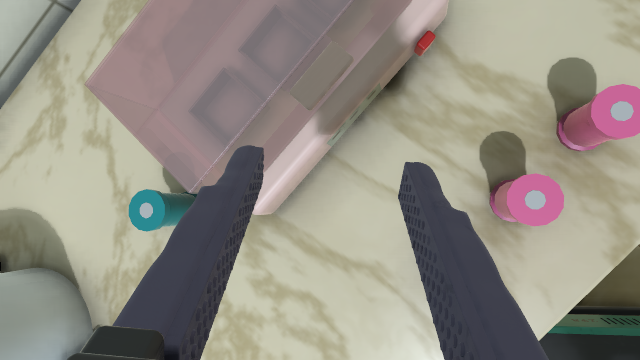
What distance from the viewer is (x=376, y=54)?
11.58 inches

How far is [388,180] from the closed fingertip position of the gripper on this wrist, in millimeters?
166

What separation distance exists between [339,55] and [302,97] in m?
0.032

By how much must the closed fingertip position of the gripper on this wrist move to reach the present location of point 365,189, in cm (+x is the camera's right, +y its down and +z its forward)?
(3.2, 1.1, 16.2)

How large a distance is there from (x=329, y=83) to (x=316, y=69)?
0.038 feet

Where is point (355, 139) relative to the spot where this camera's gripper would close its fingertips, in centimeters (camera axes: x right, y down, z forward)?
(2.4, -3.0, 16.7)

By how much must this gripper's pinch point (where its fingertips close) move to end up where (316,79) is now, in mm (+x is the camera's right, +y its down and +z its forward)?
(-7, -55, 67)

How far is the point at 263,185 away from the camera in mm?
309

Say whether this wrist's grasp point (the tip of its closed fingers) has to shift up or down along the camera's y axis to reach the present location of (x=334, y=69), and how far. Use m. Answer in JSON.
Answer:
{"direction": "up", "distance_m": 0.060}

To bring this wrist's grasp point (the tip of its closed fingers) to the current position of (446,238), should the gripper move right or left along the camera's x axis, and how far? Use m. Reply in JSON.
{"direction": "right", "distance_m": 0.031}

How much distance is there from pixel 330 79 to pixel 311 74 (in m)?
0.012

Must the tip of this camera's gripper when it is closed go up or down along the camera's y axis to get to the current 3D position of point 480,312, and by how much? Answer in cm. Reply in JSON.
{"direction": "down", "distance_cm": 3.2}

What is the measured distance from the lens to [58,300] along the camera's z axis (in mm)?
364

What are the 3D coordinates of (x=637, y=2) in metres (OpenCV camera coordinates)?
(0.229, -0.128, 0.292)

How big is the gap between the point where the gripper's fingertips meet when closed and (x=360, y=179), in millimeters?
166

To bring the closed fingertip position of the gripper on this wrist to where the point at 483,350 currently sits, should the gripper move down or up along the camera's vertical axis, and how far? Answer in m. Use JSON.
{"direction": "down", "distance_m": 0.037}

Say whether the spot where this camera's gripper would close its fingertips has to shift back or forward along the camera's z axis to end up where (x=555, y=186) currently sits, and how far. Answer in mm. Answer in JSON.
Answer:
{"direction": "forward", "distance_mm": 74}

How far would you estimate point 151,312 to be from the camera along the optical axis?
0.264 feet

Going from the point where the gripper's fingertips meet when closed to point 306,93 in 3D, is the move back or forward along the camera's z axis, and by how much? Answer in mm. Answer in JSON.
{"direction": "forward", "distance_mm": 68}

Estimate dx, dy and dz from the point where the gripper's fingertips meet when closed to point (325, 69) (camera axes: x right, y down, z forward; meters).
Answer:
(-0.002, -0.061, 0.066)
